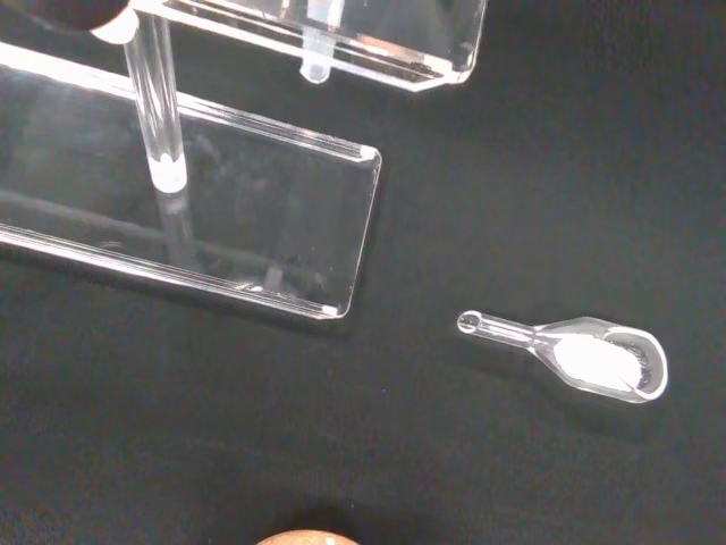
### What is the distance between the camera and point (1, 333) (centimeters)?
30.7

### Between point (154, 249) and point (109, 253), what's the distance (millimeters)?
20

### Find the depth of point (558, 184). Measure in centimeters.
38.9

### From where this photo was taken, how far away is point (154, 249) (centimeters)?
33.2

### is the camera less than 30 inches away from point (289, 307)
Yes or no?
yes

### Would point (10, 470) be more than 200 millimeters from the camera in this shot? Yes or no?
yes

